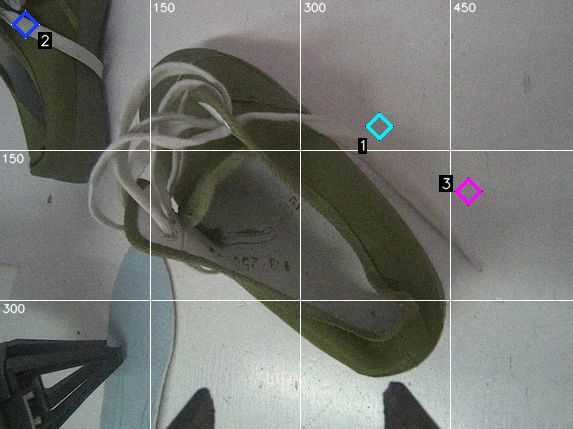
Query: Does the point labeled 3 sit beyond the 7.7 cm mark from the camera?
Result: yes
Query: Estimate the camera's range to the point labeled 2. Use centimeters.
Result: 24.1 cm
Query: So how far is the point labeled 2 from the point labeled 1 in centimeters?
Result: 29.5 cm
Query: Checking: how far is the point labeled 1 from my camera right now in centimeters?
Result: 19.5 cm
